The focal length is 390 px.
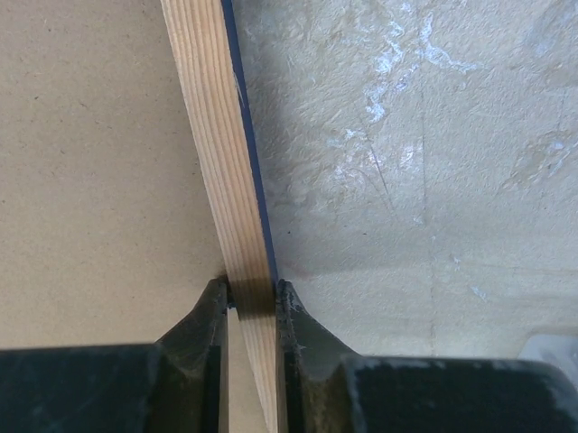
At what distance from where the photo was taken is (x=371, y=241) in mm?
151

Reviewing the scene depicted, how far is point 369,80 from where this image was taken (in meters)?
0.123

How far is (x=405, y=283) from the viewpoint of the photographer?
0.161m

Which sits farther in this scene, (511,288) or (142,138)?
(511,288)

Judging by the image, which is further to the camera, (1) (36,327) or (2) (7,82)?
(1) (36,327)

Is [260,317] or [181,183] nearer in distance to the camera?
[260,317]

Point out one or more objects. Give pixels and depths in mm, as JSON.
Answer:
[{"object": "rail", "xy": [218, 117], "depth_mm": 107}]

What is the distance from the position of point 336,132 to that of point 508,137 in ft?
0.183

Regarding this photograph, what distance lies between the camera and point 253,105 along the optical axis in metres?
0.126

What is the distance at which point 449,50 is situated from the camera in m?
0.119

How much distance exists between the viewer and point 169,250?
153 millimetres

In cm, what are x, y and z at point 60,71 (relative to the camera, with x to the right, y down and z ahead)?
(-7.3, -4.6, 11.9)

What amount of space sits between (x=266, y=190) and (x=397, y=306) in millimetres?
76

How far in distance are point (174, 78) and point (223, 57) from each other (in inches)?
1.13

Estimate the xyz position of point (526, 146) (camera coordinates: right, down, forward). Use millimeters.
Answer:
(77, -23, 134)

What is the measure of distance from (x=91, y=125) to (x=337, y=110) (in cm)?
8.2

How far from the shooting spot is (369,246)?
15.2cm

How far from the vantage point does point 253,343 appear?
0.276 ft
